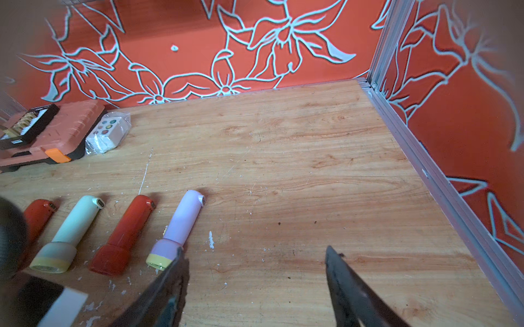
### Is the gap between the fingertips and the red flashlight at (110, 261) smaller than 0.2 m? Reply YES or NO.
NO

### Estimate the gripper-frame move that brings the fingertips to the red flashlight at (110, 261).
left by 22.0 cm, then down by 16.2 cm, then forward by 11.6 cm

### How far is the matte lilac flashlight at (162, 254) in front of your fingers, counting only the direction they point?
11.2 cm

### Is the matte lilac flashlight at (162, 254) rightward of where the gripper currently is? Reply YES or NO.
NO

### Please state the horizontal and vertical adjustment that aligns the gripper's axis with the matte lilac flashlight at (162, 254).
left by 13.4 cm, then down by 14.1 cm

